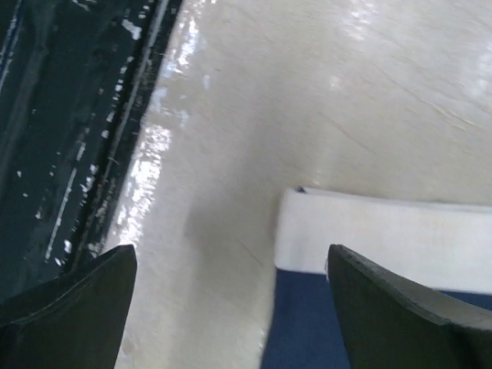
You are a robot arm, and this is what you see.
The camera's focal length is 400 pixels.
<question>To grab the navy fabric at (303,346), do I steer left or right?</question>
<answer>right</answer>
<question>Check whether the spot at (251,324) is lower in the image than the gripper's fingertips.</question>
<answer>yes</answer>
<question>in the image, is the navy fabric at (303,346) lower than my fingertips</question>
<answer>yes</answer>
